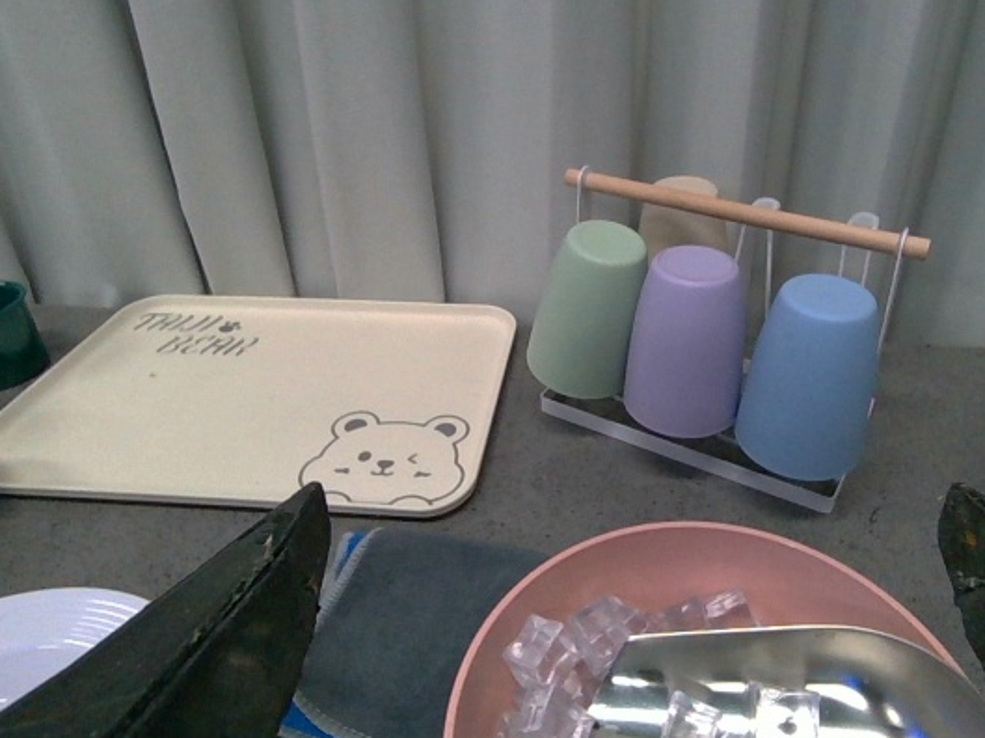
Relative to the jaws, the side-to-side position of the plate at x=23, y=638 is 29.1 centimetres left.
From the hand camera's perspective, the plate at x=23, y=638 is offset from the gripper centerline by 26.2 centimetres down.
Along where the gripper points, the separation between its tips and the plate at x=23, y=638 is 17.8 centimetres.
